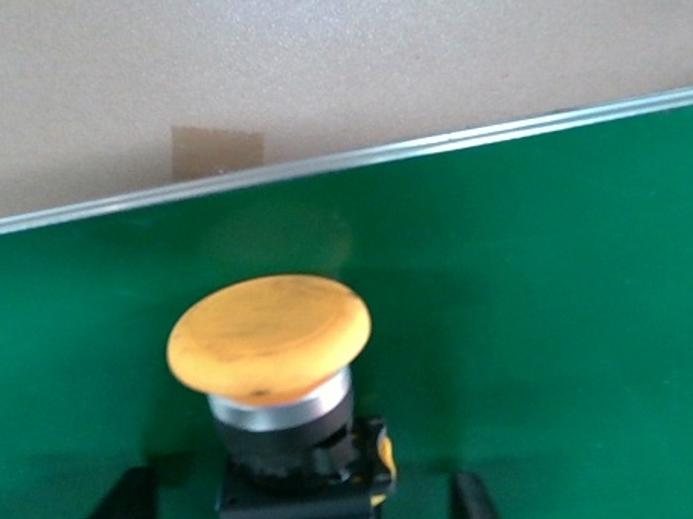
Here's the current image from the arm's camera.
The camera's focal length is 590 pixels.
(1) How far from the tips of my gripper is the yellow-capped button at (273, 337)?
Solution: Around 68 mm.
